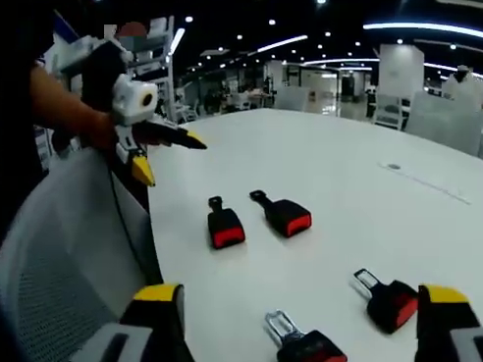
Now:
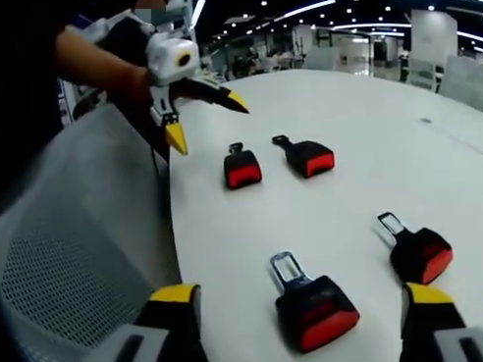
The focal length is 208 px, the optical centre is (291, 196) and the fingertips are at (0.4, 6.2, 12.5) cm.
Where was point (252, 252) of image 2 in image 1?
[246, 312]
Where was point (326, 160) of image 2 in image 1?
[304, 221]
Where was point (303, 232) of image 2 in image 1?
[290, 291]
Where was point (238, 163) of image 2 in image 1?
[221, 222]
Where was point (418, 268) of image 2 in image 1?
[392, 315]
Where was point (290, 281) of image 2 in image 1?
[285, 335]
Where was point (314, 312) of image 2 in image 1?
[312, 358]
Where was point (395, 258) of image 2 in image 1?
[371, 309]
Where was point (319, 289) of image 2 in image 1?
[313, 341]
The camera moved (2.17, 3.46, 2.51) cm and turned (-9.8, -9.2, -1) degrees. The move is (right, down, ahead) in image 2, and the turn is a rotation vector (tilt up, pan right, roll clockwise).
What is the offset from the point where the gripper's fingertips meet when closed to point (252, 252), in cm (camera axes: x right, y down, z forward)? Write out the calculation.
Same point in image 1: (246, 312)
Lens distortion: too large to triangulate
Estimated depth ≈ 19.7 cm
Right of the camera ≈ -3.8 cm
Down from the camera ≈ 5.5 cm
From the fingertips = (right, down, depth) - fingertips = (-3.8, 5.5, 19.7) - (0.4, 6.2, 12.5) = (-4.2, -0.7, 7.2) cm
If I closed now, would that point be between the fingertips? no
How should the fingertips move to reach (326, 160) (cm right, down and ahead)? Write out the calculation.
Same point in image 1: (304, 221)
Lens distortion: small
Without the rotation = (304, 221) rotated by (9.8, 9.2, 1) degrees = (338, 186)
Shift in y = 186 - 160 = 26 px
Pixels from centre = 186 - 196 = -10 px
Depth = (focal length · move down - pixels from centre · move ahead) / shift = (208 · 3.46 - (-10) · 2.51) / 26 = (719.68 - (-25.1)) / 26 = 744.78 / 26 = 28.6 cm
Right of the camera ≈ 5.0 cm
Down from the camera ≈ -5.1 cm
From the fingertips = (right, down, depth) - fingertips = (5.0, -5.1, 28.6) - (0.4, 6.2, 12.5) = (4.6, -11.3, 16.1) cm
If I closed now, would that point be between the fingertips? no
